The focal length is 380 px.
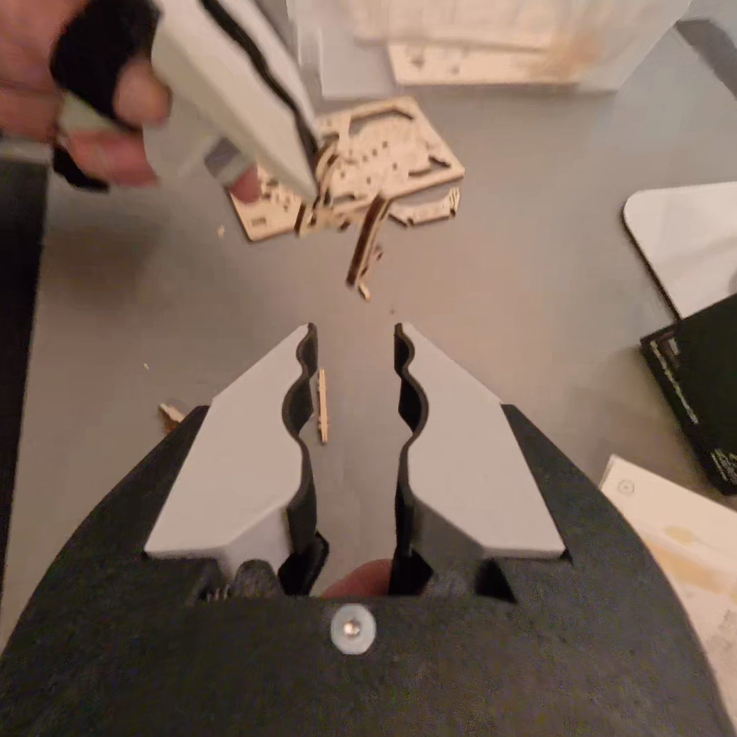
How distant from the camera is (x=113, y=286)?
0.225 meters

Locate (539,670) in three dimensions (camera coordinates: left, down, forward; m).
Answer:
(-0.020, 0.036, 0.047)

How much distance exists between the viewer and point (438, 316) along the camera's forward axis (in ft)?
0.789

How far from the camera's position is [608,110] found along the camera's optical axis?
0.334 m

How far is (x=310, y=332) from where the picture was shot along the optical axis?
12.2 cm

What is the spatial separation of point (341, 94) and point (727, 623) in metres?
0.397

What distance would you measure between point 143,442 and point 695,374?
29.6 centimetres

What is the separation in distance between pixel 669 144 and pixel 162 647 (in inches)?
17.64

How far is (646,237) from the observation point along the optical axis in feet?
0.910

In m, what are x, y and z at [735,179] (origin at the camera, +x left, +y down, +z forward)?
(-0.294, -0.153, 0.315)

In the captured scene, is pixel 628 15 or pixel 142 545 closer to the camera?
pixel 142 545

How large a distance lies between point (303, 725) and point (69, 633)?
0.115ft

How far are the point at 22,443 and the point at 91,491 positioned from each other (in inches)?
1.78

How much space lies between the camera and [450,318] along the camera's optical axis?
0.241m

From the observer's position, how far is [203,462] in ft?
0.252

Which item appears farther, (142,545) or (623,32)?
(623,32)

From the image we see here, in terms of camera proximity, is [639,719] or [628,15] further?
[628,15]

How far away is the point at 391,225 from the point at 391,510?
7.27 inches

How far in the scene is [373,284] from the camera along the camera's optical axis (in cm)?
24.4

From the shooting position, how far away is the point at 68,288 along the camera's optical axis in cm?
22.1

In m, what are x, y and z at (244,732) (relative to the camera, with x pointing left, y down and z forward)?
(0.013, 0.039, 0.041)
